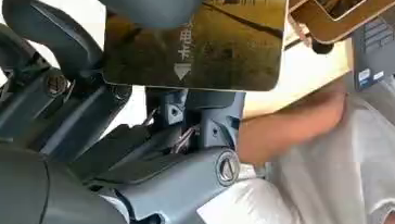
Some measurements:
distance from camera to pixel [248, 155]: 67cm
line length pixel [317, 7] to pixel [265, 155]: 41cm
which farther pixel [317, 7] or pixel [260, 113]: Pixel [260, 113]
